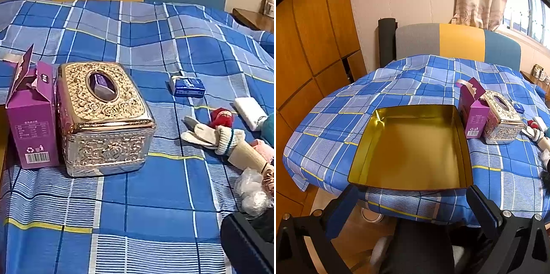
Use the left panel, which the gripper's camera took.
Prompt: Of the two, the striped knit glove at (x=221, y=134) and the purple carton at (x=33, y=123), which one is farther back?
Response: striped knit glove

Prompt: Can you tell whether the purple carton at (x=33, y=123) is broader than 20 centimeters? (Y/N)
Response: N

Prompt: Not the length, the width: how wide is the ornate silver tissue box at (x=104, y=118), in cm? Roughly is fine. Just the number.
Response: 12

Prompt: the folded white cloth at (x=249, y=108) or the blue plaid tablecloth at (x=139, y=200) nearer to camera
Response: blue plaid tablecloth

